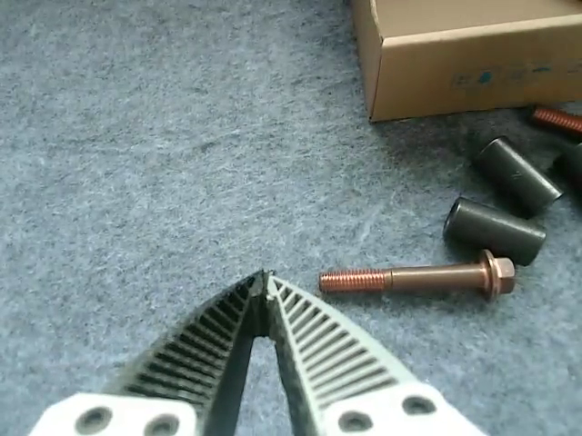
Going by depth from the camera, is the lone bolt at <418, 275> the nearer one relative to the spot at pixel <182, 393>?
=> No
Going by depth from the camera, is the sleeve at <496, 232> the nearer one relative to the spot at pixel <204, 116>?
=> Yes
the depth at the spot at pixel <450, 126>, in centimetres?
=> Roughly 19.4 centimetres
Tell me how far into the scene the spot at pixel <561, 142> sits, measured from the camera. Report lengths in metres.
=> Roughly 0.186 metres
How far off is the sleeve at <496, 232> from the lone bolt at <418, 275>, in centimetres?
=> Roughly 3.4 centimetres
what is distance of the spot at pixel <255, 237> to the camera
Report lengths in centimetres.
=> Roughly 18.6 centimetres
